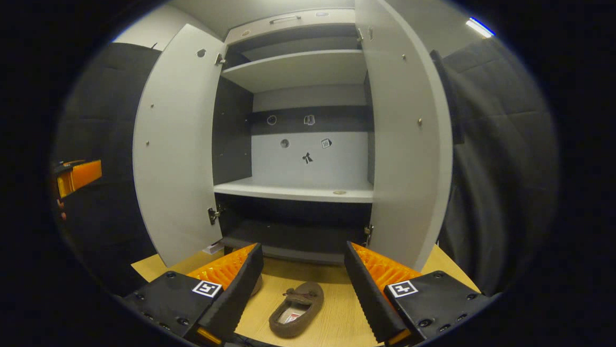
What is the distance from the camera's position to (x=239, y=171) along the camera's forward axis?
2.060 feet

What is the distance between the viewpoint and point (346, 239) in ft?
1.593

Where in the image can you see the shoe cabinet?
(296, 191)

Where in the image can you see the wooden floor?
(336, 319)

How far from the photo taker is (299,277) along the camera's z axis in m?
0.438

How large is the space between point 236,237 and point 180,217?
8.21 inches

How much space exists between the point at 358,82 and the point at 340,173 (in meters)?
0.438

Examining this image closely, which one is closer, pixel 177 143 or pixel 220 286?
pixel 220 286

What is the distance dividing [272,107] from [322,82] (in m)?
0.241

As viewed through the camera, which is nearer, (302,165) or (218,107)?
(218,107)

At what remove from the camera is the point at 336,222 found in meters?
0.614

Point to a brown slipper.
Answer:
(296, 309)

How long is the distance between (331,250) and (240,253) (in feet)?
1.240

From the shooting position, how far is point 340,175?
2.169 feet

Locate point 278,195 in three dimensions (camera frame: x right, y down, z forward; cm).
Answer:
(-7.3, 6.1, 41.1)

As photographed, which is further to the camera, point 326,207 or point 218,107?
point 326,207

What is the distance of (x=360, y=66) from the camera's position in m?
0.445

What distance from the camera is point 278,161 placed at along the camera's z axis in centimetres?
68.9

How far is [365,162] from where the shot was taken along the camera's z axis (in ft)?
2.106

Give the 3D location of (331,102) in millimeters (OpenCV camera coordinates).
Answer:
(99, -325, 624)
